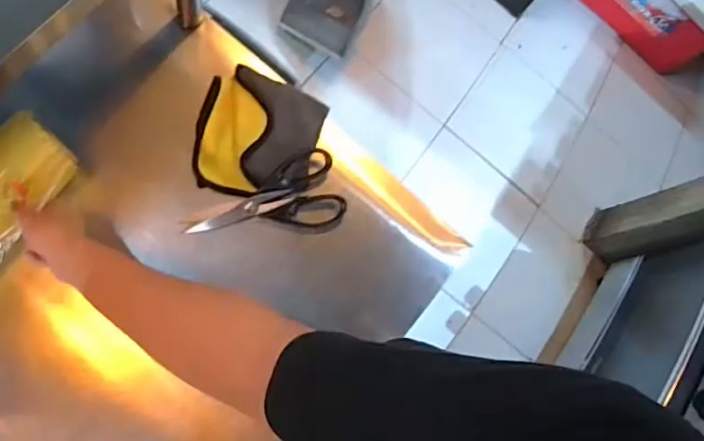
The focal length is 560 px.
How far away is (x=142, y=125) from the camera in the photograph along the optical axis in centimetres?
69.5

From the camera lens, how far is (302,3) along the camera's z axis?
5.005 feet

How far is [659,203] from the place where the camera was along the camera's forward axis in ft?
4.49

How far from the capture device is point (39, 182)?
569 millimetres

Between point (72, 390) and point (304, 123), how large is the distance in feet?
1.51

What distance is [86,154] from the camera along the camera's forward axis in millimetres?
681

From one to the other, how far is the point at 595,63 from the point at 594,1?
0.22m

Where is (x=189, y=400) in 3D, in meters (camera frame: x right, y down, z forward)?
(-0.192, 0.230, 0.651)

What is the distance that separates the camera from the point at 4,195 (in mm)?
551

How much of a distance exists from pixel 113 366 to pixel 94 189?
0.23 meters

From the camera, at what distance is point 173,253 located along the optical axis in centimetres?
67.8

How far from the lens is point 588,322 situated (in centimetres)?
147.0

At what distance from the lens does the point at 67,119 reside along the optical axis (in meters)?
0.67

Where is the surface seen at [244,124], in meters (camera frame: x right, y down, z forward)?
(-0.140, -0.125, 0.710)

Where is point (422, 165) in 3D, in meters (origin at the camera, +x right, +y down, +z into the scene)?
(0.205, -0.156, 1.618)
